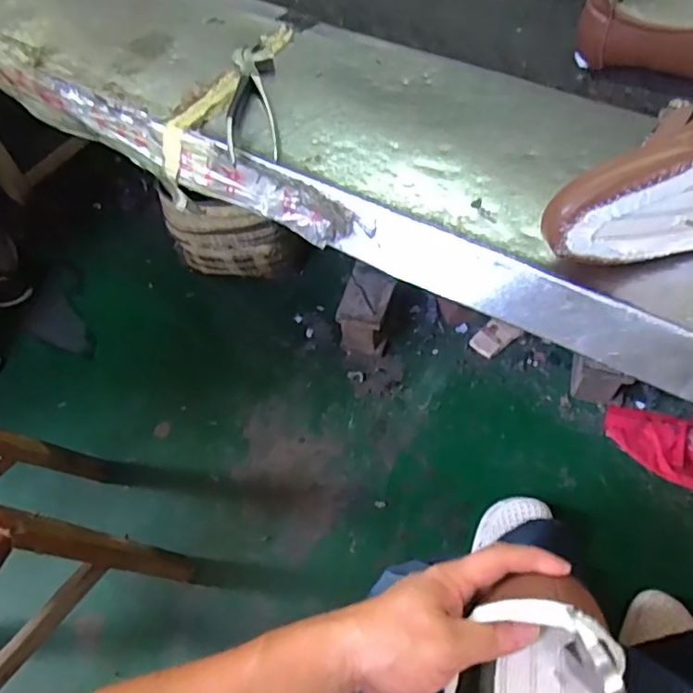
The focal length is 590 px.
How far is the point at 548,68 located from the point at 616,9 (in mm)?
82

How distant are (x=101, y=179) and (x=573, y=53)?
121.7cm

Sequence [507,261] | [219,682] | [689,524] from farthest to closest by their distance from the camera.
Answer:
1. [689,524]
2. [507,261]
3. [219,682]

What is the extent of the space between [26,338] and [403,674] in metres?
1.180

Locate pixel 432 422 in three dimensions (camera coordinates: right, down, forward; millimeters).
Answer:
(169, 148, 1152)

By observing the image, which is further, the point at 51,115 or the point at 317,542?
the point at 317,542

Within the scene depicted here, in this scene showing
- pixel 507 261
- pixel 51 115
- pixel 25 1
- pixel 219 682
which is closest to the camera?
pixel 219 682

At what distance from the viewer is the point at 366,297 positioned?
1163 mm

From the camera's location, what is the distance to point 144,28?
699 millimetres

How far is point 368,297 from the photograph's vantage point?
116.1 cm

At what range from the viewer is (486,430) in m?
1.134

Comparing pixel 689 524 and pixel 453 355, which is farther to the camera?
pixel 453 355

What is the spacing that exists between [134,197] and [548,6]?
110.5 cm

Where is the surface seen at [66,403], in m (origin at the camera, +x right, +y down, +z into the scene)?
(-0.568, 0.116, 1.188)

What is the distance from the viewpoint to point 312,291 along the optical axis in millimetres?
1319

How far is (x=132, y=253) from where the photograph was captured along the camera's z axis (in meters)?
1.435

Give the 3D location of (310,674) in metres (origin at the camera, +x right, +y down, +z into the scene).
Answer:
(-0.021, 0.190, 0.339)

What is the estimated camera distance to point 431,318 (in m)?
1.275

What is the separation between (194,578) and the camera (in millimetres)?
973

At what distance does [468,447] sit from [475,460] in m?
0.028

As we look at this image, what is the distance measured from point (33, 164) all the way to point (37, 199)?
8.7 cm

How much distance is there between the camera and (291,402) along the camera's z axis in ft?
3.940

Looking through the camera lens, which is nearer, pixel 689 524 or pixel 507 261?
pixel 507 261
